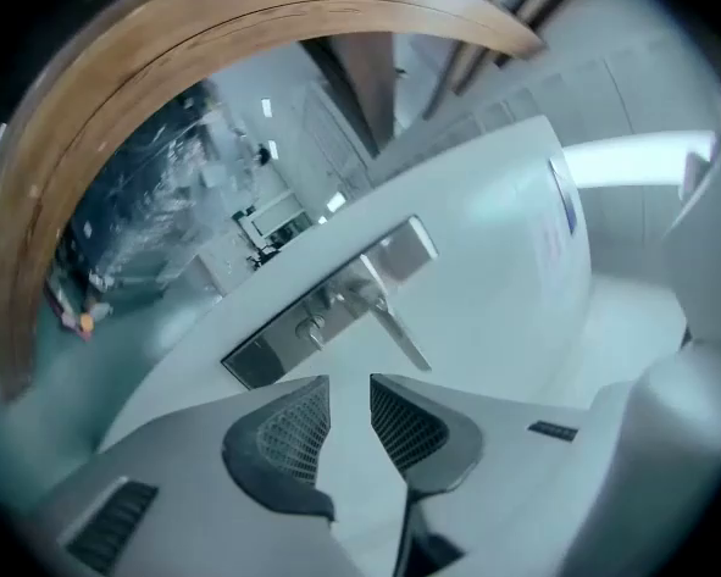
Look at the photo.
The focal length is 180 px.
> Give me the range from the camera to the surface at (226, 342). Reply in plain English.
The camera sees the surface at (226, 342) at a depth of 7.2 in.
> How far off is the surface at (226, 342) from the surface at (333, 447)? Reply in plain English.
The real-world distance between the surface at (333, 447) and the surface at (226, 342) is approximately 9.7 in.
> Which one is deeper in the image, the surface at (472, 186) or the surface at (406, 192)? Reply in plain English.
Of the surface at (406, 192) and the surface at (472, 186), the more distant from the viewpoint is the surface at (472, 186).
> Can you tell how far the surface at (393, 268) is from the camera? Reply in plain English.
The distance between the lens and the surface at (393, 268) is 9.0 in.
> is the surface at (190, 344) more distant from the lens than the surface at (453, 201)
Yes or no?
no
